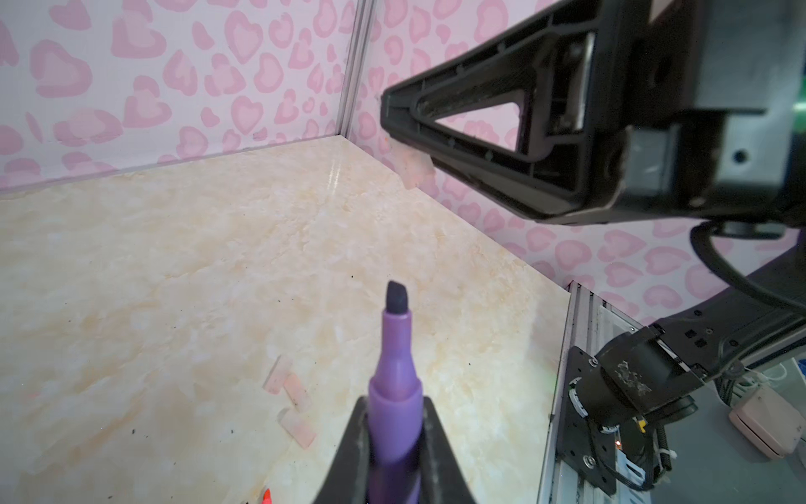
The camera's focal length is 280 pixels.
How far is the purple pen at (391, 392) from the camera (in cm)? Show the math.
True size ≈ 1.3 cm
Edge pixels: (368, 392), (422, 392)
Apparent size = 422 − 368 = 54 px
Distance from the camera = focal length × true size / apparent size = 280 × 1.3 / 54 = 6.7 cm
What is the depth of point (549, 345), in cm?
48.6
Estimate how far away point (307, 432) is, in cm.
28.4
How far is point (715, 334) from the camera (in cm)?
28.6
